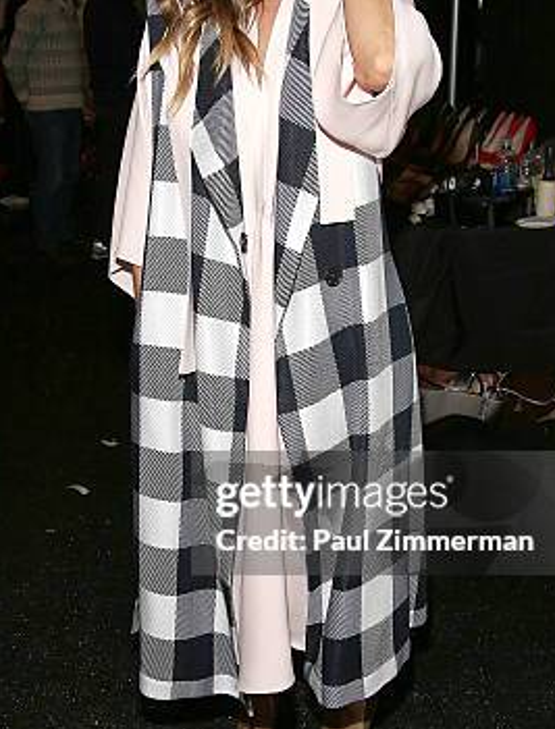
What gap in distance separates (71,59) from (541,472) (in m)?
3.61

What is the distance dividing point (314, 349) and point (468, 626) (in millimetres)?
1147

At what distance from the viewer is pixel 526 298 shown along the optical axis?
11.0 ft

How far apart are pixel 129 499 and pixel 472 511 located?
97 cm

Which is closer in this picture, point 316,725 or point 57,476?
point 316,725

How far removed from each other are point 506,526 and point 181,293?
5.01 feet

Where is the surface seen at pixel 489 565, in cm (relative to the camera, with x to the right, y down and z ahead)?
(53, 51, 292)

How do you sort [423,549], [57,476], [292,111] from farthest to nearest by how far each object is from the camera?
[57,476] > [423,549] > [292,111]

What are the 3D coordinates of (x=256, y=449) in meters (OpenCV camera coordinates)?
(-0.03, 0.14, 1.87)

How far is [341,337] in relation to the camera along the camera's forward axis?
1807 millimetres

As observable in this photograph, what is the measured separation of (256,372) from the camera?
181cm

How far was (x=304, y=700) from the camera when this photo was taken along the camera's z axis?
7.91 feet

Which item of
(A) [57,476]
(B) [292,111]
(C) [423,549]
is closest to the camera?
(B) [292,111]

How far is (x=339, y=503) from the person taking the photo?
189 cm

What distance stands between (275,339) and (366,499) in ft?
1.04

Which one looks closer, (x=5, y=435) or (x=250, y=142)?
(x=250, y=142)

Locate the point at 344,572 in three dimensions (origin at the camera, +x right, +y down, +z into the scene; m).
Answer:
(0.11, 0.35, 1.92)

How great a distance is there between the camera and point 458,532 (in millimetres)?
3033

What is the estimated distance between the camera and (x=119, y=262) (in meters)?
1.95

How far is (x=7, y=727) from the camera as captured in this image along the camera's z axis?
2.32 m

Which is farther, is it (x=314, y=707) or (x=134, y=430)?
(x=314, y=707)

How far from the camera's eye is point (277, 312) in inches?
70.2

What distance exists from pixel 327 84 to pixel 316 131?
8 centimetres
